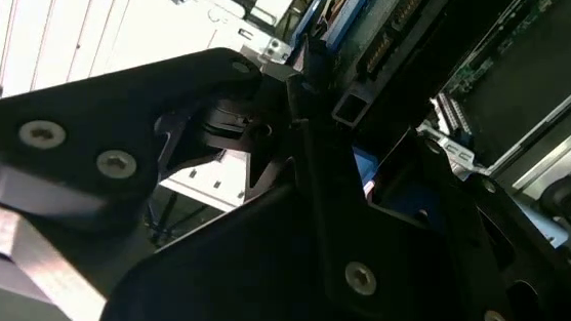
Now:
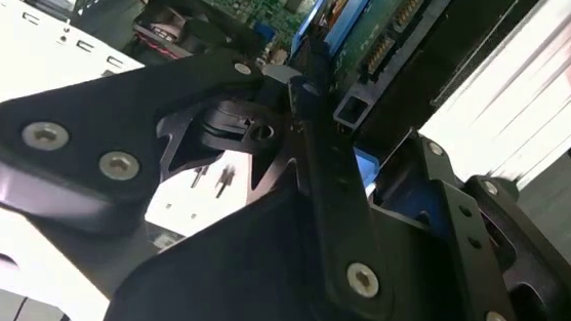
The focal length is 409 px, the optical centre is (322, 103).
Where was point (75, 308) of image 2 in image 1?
on the gripper
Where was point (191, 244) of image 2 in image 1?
on the gripper
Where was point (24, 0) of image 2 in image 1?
[242, 17]
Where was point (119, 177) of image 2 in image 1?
on the gripper
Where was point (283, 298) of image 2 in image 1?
on the gripper
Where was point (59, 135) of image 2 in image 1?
on the gripper
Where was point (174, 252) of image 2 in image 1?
on the gripper
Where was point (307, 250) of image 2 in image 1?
on the gripper
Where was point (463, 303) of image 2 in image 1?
on the gripper
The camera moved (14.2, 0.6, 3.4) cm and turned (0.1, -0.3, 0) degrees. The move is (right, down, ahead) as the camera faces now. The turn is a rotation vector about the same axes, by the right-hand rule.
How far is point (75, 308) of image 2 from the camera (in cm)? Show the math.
In image 1: it moves with the camera, so can't triangulate
Depth: about 6.3 cm
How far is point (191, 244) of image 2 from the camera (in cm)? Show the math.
In image 1: it moves with the camera, so can't triangulate
Depth: about 6.5 cm
